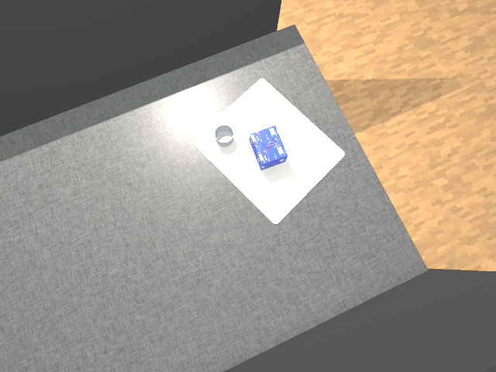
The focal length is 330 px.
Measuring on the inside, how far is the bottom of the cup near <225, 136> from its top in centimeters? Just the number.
4.1
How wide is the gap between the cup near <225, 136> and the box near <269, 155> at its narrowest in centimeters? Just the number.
5.0
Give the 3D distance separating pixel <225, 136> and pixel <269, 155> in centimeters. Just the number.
17.0
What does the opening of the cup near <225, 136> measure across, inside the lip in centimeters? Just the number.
5.7
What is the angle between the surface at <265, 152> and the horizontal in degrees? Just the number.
0
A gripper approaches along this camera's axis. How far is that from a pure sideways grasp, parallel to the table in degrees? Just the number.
77
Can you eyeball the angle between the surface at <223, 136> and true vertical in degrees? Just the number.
89
